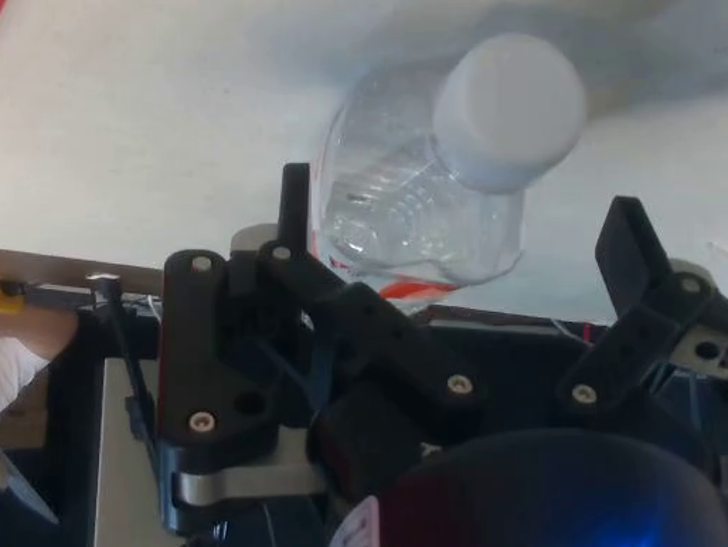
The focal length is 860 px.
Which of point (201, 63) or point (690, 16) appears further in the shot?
point (201, 63)

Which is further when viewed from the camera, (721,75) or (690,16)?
(721,75)

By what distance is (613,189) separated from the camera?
14.10 inches

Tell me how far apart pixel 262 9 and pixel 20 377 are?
72.44 inches

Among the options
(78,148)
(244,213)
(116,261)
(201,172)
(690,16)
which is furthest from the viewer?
(116,261)

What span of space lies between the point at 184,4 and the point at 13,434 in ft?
11.290

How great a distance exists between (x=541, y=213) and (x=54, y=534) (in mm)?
3412

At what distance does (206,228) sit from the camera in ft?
1.616

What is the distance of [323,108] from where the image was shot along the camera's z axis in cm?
27.5

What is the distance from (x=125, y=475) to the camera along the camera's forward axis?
1415 millimetres

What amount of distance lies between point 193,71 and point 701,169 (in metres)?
0.189

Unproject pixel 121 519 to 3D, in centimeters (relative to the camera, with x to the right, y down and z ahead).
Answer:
(-39.7, 40.2, 139.7)

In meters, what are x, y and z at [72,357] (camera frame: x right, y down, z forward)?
(-1.141, 0.331, 3.373)

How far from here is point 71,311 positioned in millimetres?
1840

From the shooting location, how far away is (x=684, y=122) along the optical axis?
273mm

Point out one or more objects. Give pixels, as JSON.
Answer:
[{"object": "white cap", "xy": [509, 111]}]

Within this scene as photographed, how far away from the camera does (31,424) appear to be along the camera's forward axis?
11.020 feet

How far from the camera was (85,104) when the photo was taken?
0.936 feet
